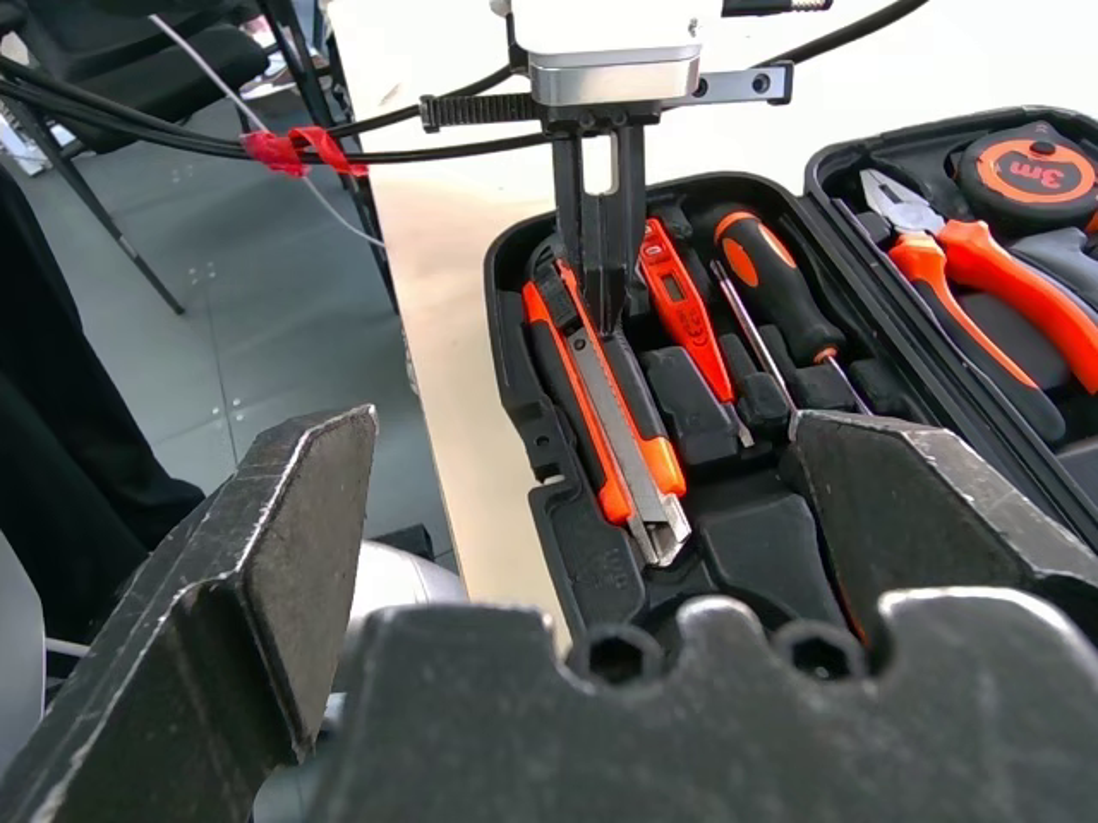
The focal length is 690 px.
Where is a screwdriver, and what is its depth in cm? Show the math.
Pixel: (680, 307)
Opposite edges: (662, 325), (704, 305)
Apparent size = √((704 - 662)² + (325 - 305)²) = 47 px
Physical size ≈ 1.8 cm
Distance from the camera = focal length · physical size / apparent size = 690 · 1.8 / 47 = 26.4 cm
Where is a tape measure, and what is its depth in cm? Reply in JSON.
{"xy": [1026, 180], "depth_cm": 28.5}
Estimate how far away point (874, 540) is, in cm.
8.2
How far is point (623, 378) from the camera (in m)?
0.249
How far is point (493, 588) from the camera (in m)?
0.213
